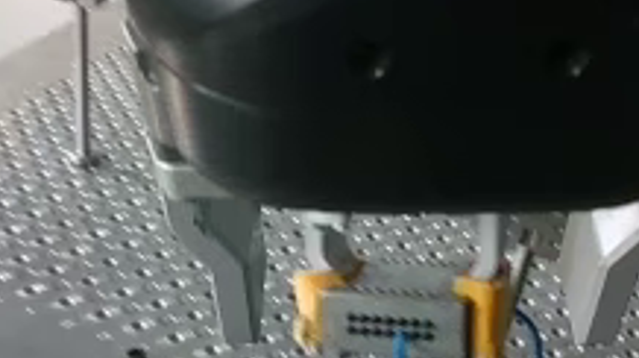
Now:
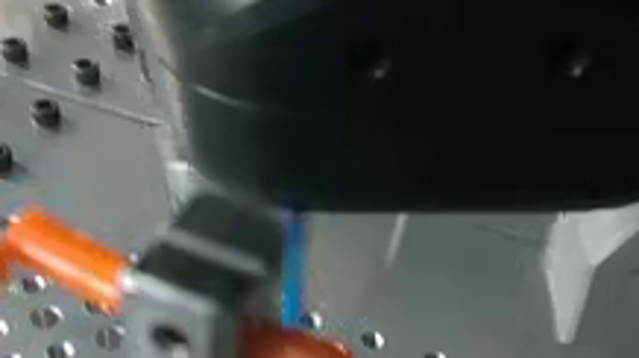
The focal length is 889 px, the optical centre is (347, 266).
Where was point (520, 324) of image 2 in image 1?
out of view
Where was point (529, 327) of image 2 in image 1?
out of view
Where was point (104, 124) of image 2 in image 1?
out of view
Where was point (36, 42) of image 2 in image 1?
out of view
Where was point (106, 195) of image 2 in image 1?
out of view
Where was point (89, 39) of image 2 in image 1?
out of view
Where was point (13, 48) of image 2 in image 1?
out of view
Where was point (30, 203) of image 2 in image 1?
out of view
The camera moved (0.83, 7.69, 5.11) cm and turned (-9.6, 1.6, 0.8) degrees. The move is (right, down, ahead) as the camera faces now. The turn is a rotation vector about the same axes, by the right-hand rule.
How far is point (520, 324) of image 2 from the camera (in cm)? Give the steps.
Same point in image 1: out of view, so can't triangulate
Depth: about 28.1 cm
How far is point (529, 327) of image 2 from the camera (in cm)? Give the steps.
Same point in image 1: out of view, so can't triangulate
Depth: about 28.1 cm
